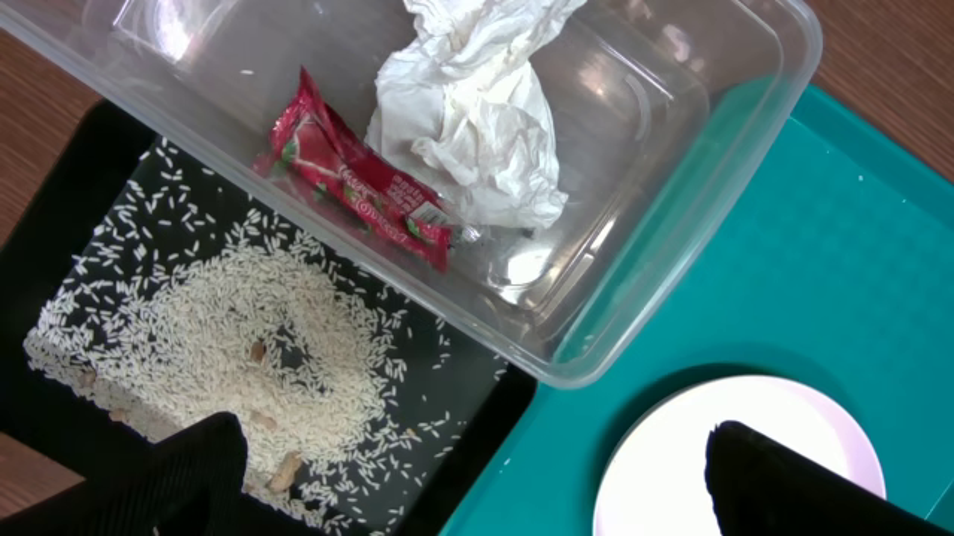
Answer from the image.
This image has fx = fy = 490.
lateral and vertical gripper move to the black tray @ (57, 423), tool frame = 25cm left, 14cm down
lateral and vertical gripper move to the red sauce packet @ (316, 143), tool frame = 8cm left, 2cm up
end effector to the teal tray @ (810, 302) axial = 20cm
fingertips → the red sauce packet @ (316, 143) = 20cm
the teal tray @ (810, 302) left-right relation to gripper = right
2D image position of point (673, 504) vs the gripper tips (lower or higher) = lower
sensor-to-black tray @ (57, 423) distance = 29cm
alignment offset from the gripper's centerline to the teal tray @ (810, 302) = 21cm right, 8cm down
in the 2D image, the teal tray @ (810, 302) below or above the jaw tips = above
